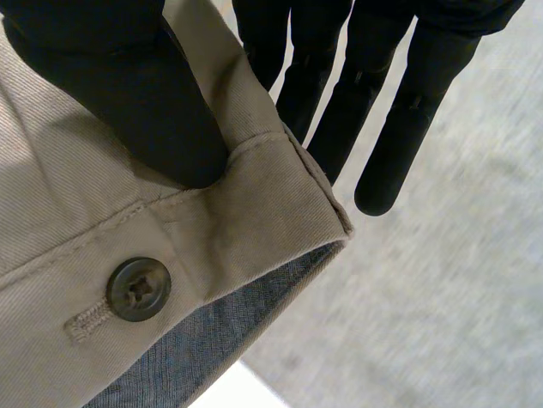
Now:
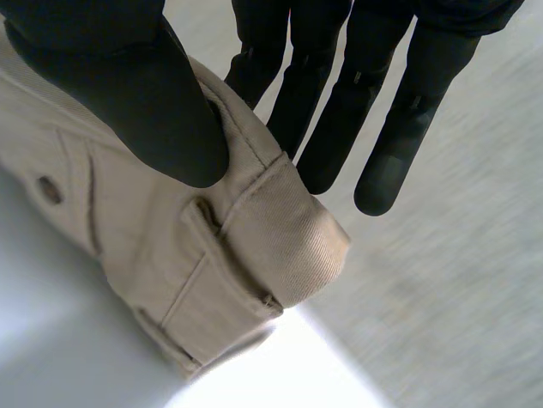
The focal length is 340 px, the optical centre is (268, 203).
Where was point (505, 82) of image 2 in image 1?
[449, 189]
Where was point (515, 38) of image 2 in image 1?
[445, 150]
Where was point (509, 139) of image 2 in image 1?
[467, 238]
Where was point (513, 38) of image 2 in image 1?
[444, 151]
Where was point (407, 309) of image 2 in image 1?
out of view
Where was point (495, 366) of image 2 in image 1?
out of view
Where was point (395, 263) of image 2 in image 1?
[394, 371]
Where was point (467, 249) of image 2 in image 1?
[460, 348]
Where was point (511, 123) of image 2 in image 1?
[465, 223]
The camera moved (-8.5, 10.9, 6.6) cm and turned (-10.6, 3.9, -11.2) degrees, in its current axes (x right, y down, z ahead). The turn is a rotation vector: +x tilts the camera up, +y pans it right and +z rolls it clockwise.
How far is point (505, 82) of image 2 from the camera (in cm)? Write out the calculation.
Same point in image 1: (449, 189)
Lens distortion: small
Without the rotation = (449, 189) rotated by (10.6, -3.9, 11.2) degrees = (428, 160)
Disparity in y = 160 − 82 = 78 px
Pixels from centre = 160 − 203 = -43 px
Depth = (focal length × move down − pixels from centre × move ahead) ÷ disparity = (340 × 10.9 − (-43) × 6.6) ÷ 78 = (3706 − (-283.8)) ÷ 78 = 3989.8 ÷ 78 = 51.2 cm
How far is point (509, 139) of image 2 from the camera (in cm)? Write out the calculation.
Same point in image 1: (467, 238)
Lens distortion: small
Without the rotation = (467, 238) rotated by (10.6, -3.9, 11.2) degrees = (431, 209)
Disparity in x = 431 − 509 = -78 px
Pixels from centre = 431 − 268 = 163 px
Depth = (focal length × move right − pixels from centre × move ahead) ÷ disparity = (340 × (-8.5) − 163 × 6.6) ÷ (-78) = (-2890 − 1075.8) ÷ (-78) = -3965.8 ÷ (-78) = 50.8 cm
